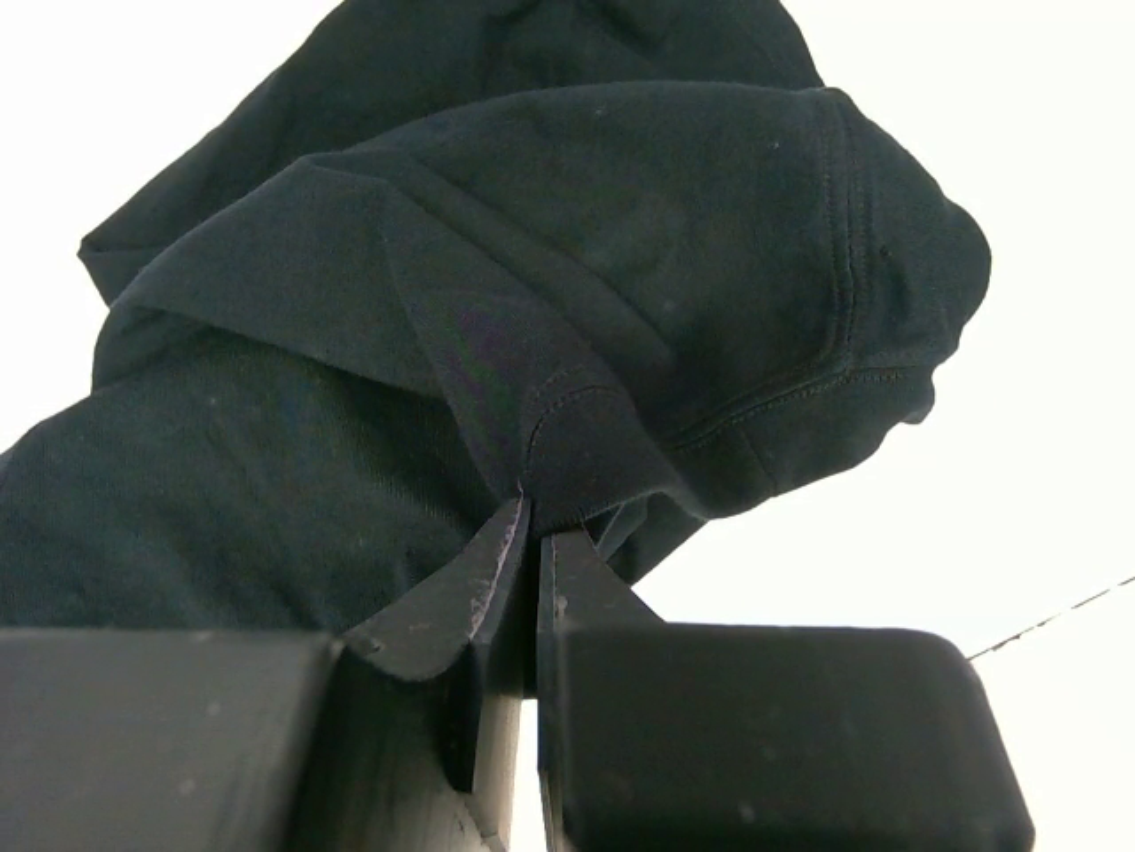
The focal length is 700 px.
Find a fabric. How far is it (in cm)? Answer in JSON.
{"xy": [580, 256], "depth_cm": 20.3}
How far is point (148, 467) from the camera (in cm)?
25.4
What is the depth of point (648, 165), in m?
0.201
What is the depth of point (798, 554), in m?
0.342
